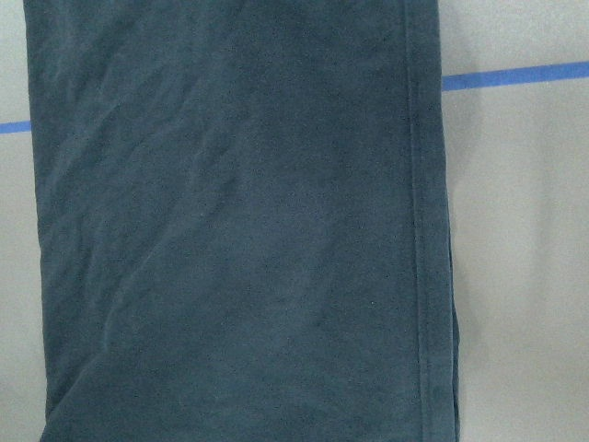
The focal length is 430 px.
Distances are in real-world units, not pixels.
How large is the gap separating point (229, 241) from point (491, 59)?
0.226 m

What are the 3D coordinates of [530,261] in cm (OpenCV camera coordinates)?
(15.3, 2.8, 27.7)

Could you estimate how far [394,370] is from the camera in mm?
301

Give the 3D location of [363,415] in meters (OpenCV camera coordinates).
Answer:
(0.049, 0.143, 0.311)

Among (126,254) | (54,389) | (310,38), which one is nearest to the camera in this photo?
(310,38)

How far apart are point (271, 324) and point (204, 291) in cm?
6.1

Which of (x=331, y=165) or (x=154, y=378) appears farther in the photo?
(x=154, y=378)

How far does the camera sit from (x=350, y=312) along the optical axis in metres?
0.310

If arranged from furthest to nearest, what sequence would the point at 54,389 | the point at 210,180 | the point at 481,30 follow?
the point at 54,389, the point at 210,180, the point at 481,30

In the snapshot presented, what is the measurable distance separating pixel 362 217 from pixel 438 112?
0.285ft

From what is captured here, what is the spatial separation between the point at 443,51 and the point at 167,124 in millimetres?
215

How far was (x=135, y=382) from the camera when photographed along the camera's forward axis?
35.9cm

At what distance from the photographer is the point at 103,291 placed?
1.247ft

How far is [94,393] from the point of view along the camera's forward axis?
36.7cm

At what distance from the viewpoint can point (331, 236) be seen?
311mm

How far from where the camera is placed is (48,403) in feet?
1.309

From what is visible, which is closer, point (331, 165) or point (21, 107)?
point (331, 165)

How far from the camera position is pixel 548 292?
27.5cm

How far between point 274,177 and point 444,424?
212 millimetres

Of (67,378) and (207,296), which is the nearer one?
(207,296)

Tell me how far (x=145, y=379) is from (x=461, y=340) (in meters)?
0.253

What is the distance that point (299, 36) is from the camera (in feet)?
0.998

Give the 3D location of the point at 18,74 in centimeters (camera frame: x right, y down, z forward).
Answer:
(-26.3, -13.9, 40.3)
